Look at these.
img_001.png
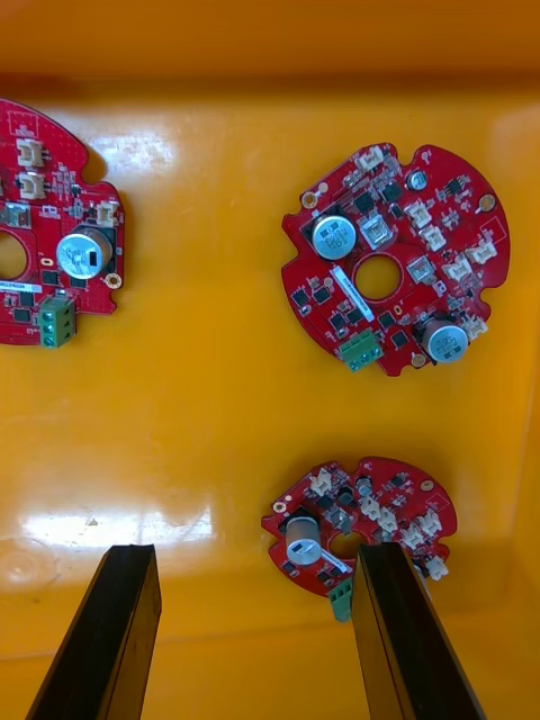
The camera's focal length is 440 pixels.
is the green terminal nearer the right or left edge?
left

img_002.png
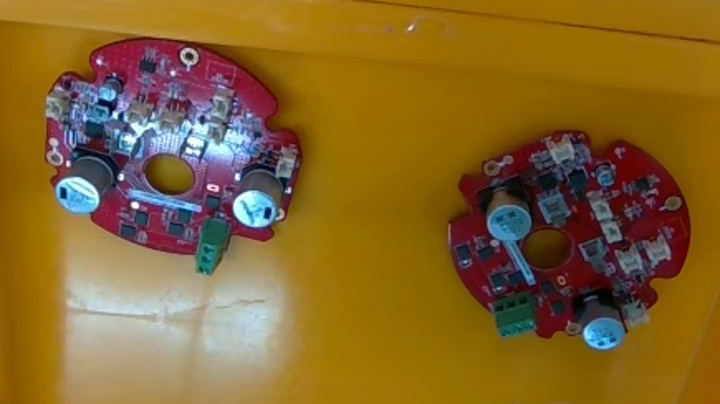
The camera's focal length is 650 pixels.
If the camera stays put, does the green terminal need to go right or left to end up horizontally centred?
left

